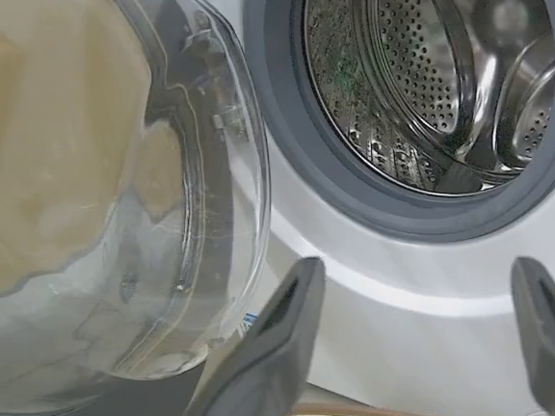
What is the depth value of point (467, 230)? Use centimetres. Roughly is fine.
Around 42 cm.
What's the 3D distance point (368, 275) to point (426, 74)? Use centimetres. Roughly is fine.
I'd say 39 cm.
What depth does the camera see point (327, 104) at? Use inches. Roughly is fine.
24 in or so.
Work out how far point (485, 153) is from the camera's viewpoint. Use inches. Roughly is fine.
Depth: 30 in.
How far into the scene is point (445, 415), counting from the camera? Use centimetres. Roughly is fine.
About 54 cm from the camera.
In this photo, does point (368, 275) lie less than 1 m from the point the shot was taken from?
yep
